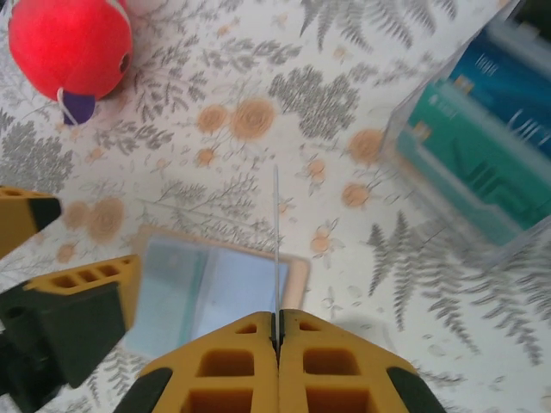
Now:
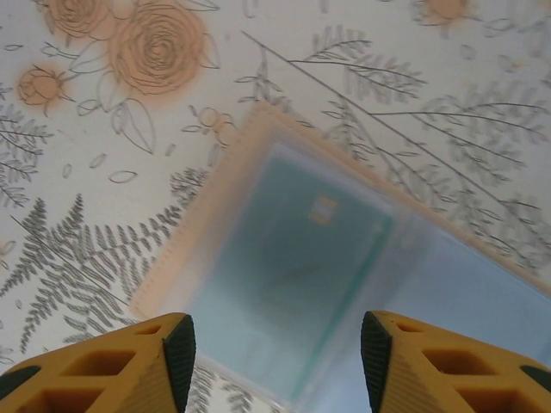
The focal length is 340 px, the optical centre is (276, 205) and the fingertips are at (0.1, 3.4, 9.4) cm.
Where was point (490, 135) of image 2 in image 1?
[237, 199]
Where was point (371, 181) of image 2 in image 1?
[192, 239]
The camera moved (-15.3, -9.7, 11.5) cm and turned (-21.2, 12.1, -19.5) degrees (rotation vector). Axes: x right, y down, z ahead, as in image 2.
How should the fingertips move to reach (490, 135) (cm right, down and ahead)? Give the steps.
Same point in image 1: (237, 199)
Lens distortion: small
Without the rotation = (237, 199) rotated by (21.2, -12.1, 19.5) degrees = (183, 36)
Parallax in x = 183 - 490 = -307 px
Pixels from centre = 183 - 276 = -93 px
Depth = (focal length * move right - pixels from centre * move ahead) / parallax = (340 * (-15.3) - (-93) * 11.5) / (-307) = (-5202 - (-1069.5)) / (-307) = -4132.5 / (-307) = 13.5 cm
Right of the camera = (x - centre x) * depth / focal length = (490 - 276) * 13.5 / 340 = 8.5 cm
Down from the camera = (y - centre y) * depth / focal length = (135 - 205) * 13.5 / 340 = -2.8 cm
From the fingertips = (right, down, depth) - fingertips = (8.5, -2.8, 13.5) - (0.1, 3.4, 9.4) = (8.4, -6.2, 4.1) cm
Between the fingers? no
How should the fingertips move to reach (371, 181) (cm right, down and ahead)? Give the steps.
Same point in image 1: (192, 239)
Lens distortion: small
Without the rotation = (192, 239) rotated by (21.2, -12.1, 19.5) degrees = (120, 62)
Parallax in x = 120 - 371 = -251 px
Pixels from centre = 120 - 276 = -156 px
Depth = (focal length * move right - pixels from centre * move ahead) / parallax = (340 * (-15.3) - (-156) * 11.5) / (-251) = (-5202 - (-1794)) / (-251) = -3408 / (-251) = 13.6 cm
Right of the camera = (x - centre x) * depth / focal length = (371 - 276) * 13.6 / 340 = 3.8 cm
Down from the camera = (y - centre y) * depth / focal length = (181 - 205) * 13.6 / 340 = -1.0 cm
From the fingertips = (right, down, depth) - fingertips = (3.8, -1.0, 13.6) - (0.1, 3.4, 9.4) = (3.7, -4.4, 4.2) cm
Between the fingers? no
